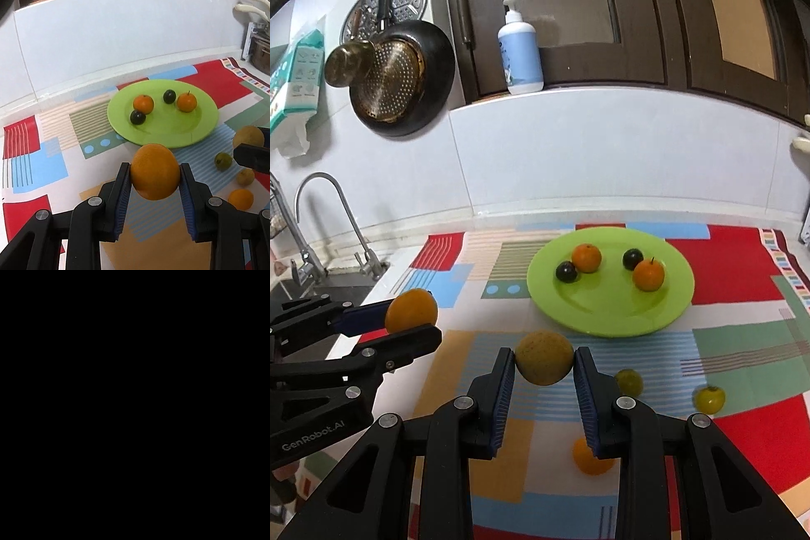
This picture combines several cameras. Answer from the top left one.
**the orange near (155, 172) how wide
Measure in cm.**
3.1 cm

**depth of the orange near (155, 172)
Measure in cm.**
10.2 cm

